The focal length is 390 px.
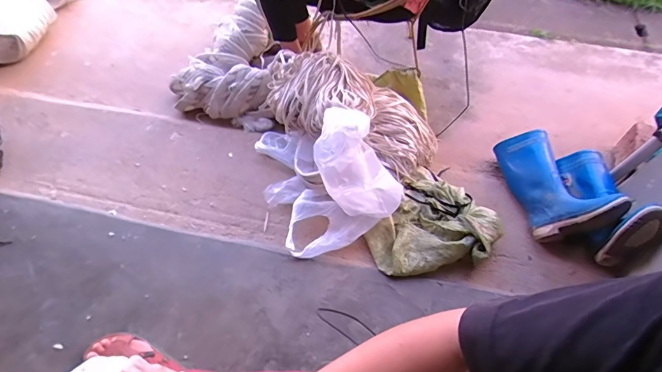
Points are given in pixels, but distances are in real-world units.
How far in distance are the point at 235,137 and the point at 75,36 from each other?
900 mm

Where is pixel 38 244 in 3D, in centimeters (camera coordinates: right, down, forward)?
(-77.4, 15.6, 103.1)

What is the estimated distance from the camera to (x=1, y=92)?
4.321ft

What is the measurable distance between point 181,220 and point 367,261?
0.53m

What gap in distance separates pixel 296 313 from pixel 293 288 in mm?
62

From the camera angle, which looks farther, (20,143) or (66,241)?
(20,143)

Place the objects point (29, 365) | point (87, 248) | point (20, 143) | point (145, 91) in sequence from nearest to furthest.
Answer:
point (29, 365) → point (87, 248) → point (20, 143) → point (145, 91)

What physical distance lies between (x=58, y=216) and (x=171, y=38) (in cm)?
84.5

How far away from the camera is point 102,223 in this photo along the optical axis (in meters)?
1.07

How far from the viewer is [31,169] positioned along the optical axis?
1.17 metres

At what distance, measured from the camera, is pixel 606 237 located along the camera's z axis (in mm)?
925

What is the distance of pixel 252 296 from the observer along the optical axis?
96.7cm

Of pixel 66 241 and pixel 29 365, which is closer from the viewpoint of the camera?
pixel 29 365

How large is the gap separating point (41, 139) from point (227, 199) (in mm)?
651

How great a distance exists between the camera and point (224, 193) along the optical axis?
1.14m

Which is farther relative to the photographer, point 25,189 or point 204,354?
point 25,189

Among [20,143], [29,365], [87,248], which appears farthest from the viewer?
[20,143]

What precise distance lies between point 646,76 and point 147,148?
63.31 inches

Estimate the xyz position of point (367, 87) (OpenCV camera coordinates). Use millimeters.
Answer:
(100, -273, 1079)

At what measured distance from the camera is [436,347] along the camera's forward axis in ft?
1.12

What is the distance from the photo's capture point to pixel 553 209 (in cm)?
96.7

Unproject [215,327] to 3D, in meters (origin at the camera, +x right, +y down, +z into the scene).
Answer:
(-0.275, 0.338, 0.930)

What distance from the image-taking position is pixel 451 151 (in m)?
1.21
